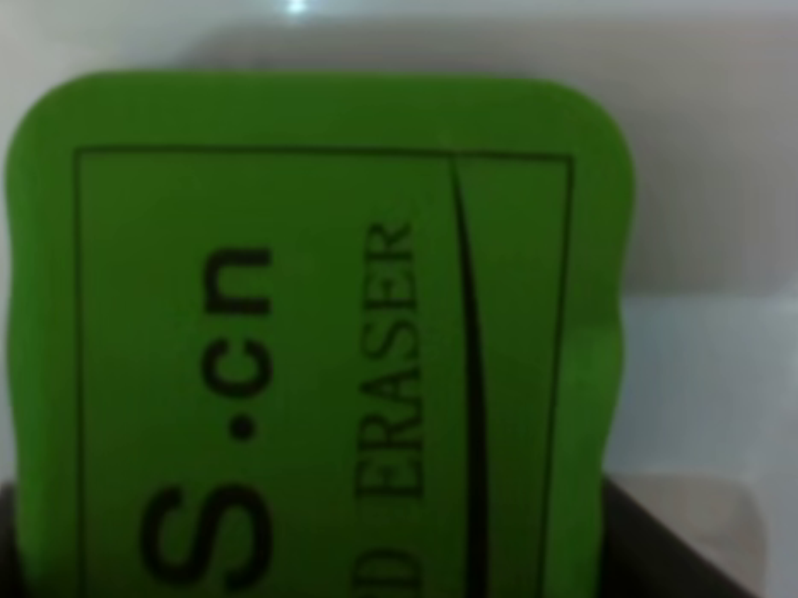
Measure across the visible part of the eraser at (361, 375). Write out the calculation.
True size ≈ 5.0 cm
Edge pixels: (9, 375), (619, 375)
Apparent size = 619 - 9 = 610 px
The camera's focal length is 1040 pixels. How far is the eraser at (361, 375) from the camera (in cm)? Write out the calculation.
Distance from the camera = focal length × true size / apparent size = 1040 × 5.0 / 610 = 8.5 cm
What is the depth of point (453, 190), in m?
0.08
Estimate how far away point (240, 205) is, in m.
0.08
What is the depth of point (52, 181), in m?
0.08
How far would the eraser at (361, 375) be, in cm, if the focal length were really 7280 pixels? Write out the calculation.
Distance from the camera = focal length × true size / apparent size = 7280 × 5.0 / 610 = 59.7 cm
